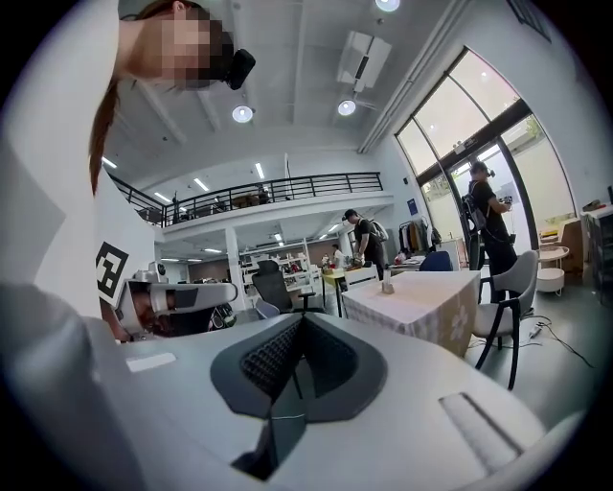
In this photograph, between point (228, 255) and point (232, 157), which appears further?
point (232, 157)

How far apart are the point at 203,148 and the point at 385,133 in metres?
6.743

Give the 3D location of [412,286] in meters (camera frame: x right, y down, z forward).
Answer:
(0.705, 0.287, 0.816)

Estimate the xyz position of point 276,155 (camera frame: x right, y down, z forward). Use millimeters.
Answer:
(-1093, -3193, 4782)

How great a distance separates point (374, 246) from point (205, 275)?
29.109ft

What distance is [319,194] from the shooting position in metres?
4.568

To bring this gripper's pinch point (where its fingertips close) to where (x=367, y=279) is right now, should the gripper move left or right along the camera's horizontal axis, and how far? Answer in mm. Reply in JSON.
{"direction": "right", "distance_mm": 660}

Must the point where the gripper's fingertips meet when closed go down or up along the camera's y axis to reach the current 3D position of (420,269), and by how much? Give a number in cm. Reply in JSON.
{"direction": "down", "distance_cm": 28.0}

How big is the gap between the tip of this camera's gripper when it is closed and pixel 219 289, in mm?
119

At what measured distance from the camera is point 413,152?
135.44 inches

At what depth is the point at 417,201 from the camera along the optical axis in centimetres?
354.5

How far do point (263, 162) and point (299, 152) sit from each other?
156.1 cm

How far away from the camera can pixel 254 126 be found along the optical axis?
14.790 ft

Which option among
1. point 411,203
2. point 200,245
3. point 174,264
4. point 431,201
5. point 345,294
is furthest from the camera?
point 174,264

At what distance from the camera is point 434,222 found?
3343 mm

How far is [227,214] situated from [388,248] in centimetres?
539.4

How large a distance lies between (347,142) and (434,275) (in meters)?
5.898

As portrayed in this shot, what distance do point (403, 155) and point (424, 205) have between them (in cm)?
174.7

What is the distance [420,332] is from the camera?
44.2 centimetres

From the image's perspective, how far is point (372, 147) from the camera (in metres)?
4.823

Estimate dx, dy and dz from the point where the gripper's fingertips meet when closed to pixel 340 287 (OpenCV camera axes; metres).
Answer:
(0.513, 0.598, 1.946)

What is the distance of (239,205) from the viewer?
14.818ft

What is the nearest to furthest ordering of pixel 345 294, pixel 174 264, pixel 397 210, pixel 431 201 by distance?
pixel 345 294
pixel 431 201
pixel 397 210
pixel 174 264

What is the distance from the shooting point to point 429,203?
11.160ft

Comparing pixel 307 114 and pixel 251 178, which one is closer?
pixel 307 114

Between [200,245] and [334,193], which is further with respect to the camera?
[200,245]

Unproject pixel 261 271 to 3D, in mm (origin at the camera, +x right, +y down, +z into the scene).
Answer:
(-514, 335, 1624)
